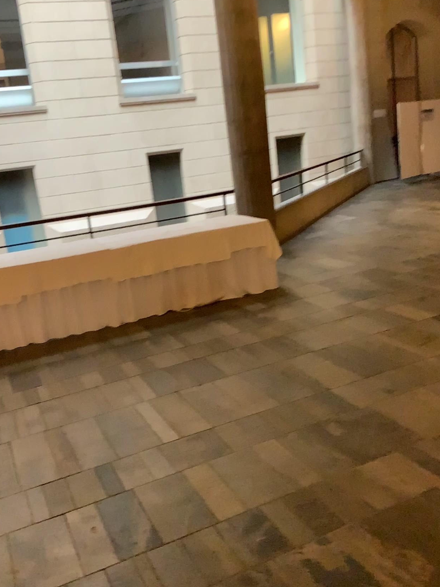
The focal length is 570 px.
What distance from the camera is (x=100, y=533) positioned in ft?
7.97

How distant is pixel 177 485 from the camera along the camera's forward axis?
271 centimetres

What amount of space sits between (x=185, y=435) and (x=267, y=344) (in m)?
1.41

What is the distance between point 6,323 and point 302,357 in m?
2.60

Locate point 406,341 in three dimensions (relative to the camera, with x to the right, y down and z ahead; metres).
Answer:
(1.34, 0.35, 4.14)

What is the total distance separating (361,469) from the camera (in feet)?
8.74

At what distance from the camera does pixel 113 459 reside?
9.85ft

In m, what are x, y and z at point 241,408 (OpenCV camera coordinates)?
(0.13, 0.69, 3.42)

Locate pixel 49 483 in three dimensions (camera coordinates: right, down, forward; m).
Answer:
(-0.85, 0.94, 2.84)

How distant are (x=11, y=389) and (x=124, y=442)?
1.36m

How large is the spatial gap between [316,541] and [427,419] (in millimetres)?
1121

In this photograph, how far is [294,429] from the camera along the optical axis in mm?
3096

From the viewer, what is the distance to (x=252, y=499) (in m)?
2.56

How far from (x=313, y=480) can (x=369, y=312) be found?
2442 millimetres

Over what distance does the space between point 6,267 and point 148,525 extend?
10.4 ft

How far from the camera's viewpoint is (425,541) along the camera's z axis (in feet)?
7.16

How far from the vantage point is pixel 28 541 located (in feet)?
7.96

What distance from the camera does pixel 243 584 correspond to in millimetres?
2073
